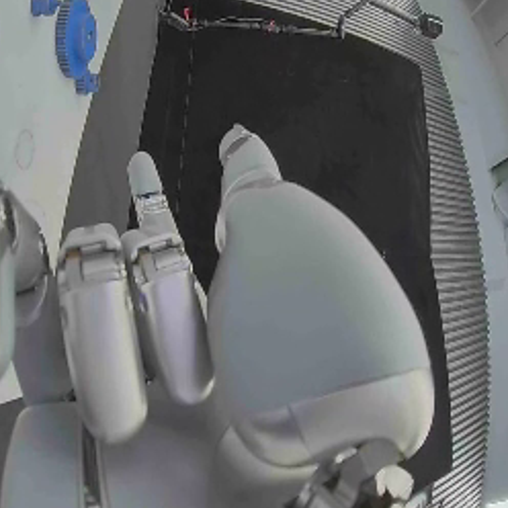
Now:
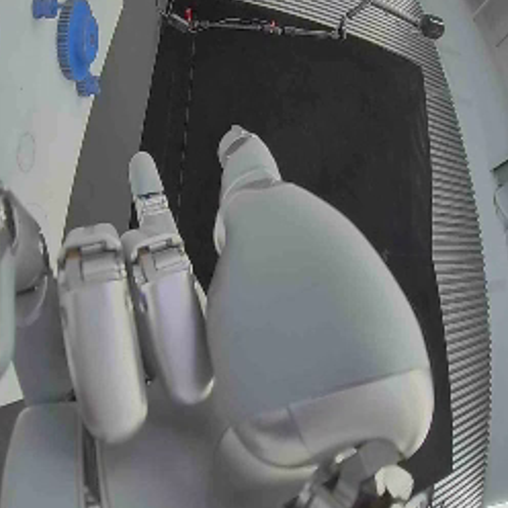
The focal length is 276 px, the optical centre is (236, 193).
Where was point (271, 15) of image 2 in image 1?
[270, 14]
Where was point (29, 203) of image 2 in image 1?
[28, 201]
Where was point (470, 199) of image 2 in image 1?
[468, 198]
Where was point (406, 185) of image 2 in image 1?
[405, 184]
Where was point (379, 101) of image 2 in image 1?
[378, 100]
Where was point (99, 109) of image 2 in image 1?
[97, 107]
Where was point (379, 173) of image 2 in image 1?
[378, 172]
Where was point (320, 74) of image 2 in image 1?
[319, 74]
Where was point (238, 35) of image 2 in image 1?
[237, 35]
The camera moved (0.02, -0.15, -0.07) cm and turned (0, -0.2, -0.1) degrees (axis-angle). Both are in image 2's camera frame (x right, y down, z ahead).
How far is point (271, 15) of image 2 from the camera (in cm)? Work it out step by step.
In image 1: (270, 14)
Lens distortion: too large to triangulate
Estimated depth: about 118.4 cm
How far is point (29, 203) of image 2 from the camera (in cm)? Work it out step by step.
In image 1: (28, 201)
Lens distortion: too large to triangulate
Estimated depth: about 17.9 cm
